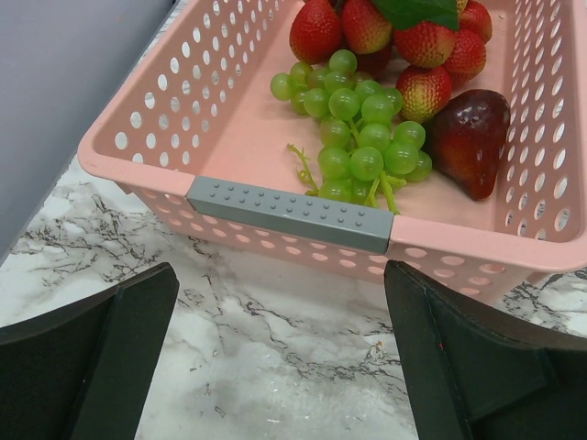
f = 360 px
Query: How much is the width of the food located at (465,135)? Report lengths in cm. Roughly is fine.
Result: about 4 centimetres
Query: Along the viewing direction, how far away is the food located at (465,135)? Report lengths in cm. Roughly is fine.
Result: about 20 centimetres
